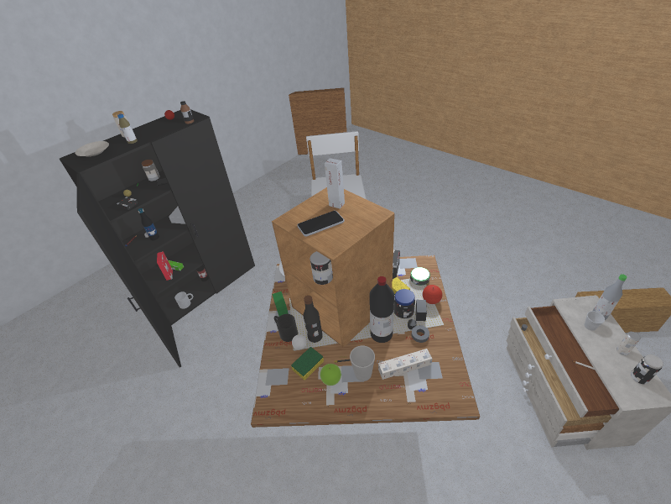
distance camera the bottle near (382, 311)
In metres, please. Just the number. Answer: 1.35
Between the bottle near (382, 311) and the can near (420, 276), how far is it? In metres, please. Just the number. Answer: 0.40
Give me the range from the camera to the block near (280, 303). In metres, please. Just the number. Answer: 1.60
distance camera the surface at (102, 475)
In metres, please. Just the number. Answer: 2.09
